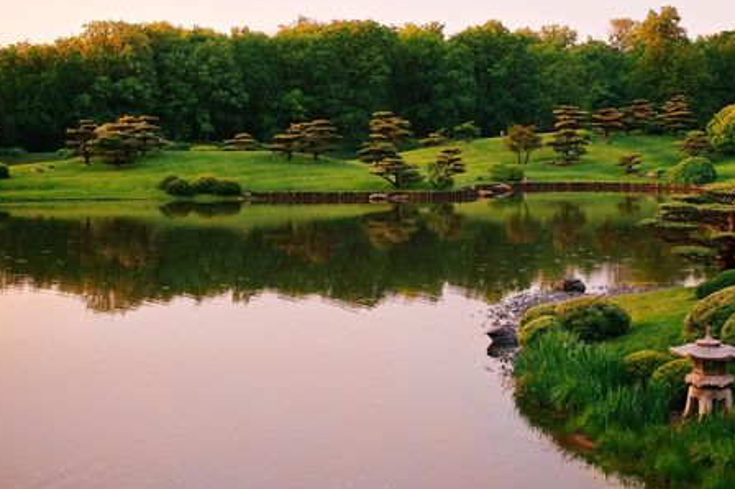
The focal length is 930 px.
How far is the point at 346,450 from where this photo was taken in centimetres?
1562

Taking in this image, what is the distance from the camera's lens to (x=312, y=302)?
28.4 m

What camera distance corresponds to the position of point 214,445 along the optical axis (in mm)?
15989

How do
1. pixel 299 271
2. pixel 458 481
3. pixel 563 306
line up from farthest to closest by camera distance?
1. pixel 299 271
2. pixel 563 306
3. pixel 458 481

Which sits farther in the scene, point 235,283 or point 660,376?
point 235,283

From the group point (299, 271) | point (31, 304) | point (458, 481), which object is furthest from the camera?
point (299, 271)

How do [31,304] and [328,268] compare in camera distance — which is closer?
[31,304]

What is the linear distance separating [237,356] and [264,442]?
236 inches

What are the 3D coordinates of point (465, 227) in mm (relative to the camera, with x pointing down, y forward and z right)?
(-869, 46907, 4966)

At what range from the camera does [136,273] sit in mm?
33867

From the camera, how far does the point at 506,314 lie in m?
26.0

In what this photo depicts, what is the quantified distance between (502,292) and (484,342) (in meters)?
6.45

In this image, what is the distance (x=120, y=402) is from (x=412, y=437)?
234 inches

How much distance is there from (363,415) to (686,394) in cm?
588

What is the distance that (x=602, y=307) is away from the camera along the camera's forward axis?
810 inches

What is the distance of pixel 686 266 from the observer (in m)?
32.6

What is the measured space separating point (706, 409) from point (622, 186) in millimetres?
54866

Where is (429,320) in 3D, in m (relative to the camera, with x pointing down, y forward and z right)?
(2.10, 25.64, 1.71)

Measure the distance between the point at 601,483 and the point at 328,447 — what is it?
14.9ft

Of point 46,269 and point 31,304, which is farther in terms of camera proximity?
point 46,269

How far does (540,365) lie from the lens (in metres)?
18.8

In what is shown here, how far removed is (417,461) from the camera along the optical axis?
1505 centimetres

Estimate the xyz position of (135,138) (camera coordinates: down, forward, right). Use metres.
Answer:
(-7.81, 70.13, -16.88)
